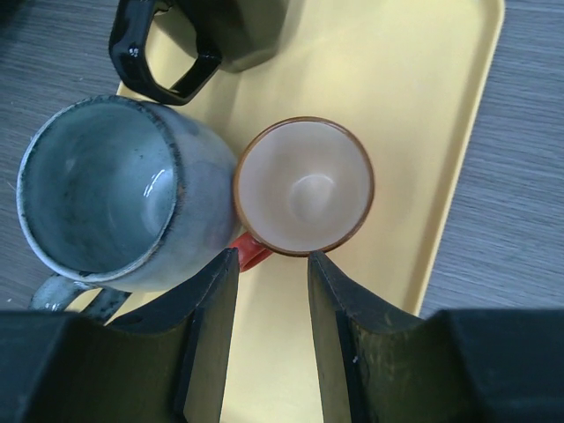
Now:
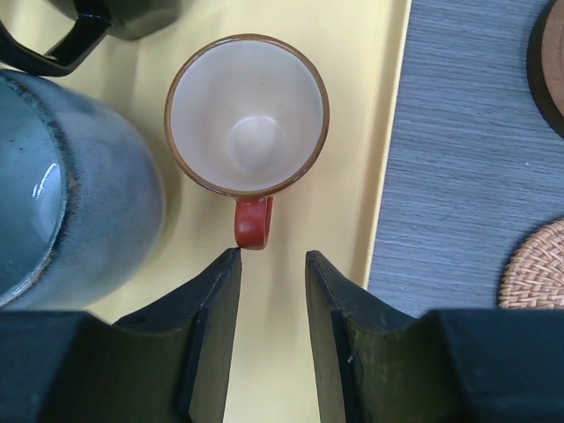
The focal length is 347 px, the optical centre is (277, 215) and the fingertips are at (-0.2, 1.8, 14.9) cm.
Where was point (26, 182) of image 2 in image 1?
[141, 182]
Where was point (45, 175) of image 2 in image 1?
[155, 178]
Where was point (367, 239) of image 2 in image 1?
[423, 268]
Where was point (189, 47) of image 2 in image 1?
[281, 82]
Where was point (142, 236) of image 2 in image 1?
[222, 238]
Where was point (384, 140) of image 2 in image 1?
[451, 183]
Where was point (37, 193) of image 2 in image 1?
[147, 192]
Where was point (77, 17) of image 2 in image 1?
[197, 56]
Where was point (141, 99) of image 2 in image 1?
[236, 122]
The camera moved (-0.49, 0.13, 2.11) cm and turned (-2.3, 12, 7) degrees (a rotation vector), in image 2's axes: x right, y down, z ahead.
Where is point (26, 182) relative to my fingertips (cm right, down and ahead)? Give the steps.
Same point in image 1: (141, 182)
Lens distortion: small, but the shift is too small to rely on once the turn is undone
Estimated depth ≈ 17.0 cm
Right of the camera = (x - centre x) · depth / focal length = (26 - 277) · 17.0 / 347 = -12.3 cm
Down from the camera = (y - centre y) · depth / focal length = (182 - 215) · 17.0 / 347 = -1.6 cm
From the fingertips = (right, down, depth) - fingertips = (-12.3, -1.6, 17.0) - (-0.2, 1.8, 14.9) = (-12.1, -3.4, 2.1) cm
Between the fingers? no
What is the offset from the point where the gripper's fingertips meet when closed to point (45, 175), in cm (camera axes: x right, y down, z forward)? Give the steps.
Same point in image 1: (155, 178)
Lens distortion: small, but the shift is too small to rely on once the turn is undone
Estimated depth ≈ 17.6 cm
Right of the camera = (x - centre x) · depth / focal length = (45 - 277) · 17.6 / 347 = -11.8 cm
Down from the camera = (y - centre y) · depth / focal length = (175 - 215) · 17.6 / 347 = -2.0 cm
From the fingertips = (right, down, depth) - fingertips = (-11.8, -2.0, 17.6) - (-0.2, 1.8, 14.9) = (-11.6, -3.8, 2.7) cm
Between the fingers? no
